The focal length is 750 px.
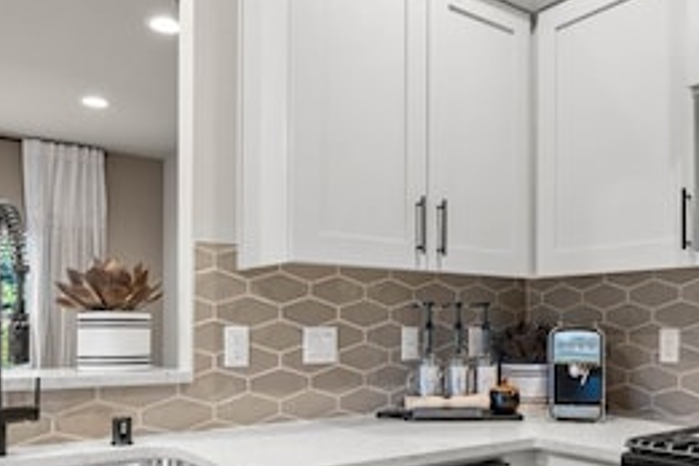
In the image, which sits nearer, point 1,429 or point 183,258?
point 1,429

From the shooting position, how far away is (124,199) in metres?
7.47

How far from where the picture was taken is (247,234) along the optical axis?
2.24 m

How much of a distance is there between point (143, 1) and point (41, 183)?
3376 millimetres

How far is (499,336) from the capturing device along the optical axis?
283 centimetres

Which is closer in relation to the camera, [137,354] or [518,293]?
[137,354]

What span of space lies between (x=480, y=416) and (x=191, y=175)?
1140 mm

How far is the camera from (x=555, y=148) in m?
2.49

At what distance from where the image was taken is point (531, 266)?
8.28ft

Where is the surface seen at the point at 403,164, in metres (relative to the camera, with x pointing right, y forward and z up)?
(0.17, 2.29, 0.19)

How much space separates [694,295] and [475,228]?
0.74m

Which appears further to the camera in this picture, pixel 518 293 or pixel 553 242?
pixel 518 293

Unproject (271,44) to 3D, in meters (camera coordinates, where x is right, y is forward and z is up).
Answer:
(-0.19, 2.20, 0.50)

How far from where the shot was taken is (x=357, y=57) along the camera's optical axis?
2243 mm

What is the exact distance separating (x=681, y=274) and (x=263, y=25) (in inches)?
58.6

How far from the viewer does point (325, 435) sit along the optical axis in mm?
2098

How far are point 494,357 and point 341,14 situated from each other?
1.26 metres

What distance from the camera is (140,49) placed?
15.7ft

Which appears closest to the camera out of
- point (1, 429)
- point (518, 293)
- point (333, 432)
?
point (1, 429)

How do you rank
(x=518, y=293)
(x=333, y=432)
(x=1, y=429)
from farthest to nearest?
(x=518, y=293) > (x=333, y=432) > (x=1, y=429)

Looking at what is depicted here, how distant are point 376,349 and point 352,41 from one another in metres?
0.98

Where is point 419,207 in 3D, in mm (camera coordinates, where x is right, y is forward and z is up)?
(222, 2301, 68)

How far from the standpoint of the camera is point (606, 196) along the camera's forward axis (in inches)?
90.3
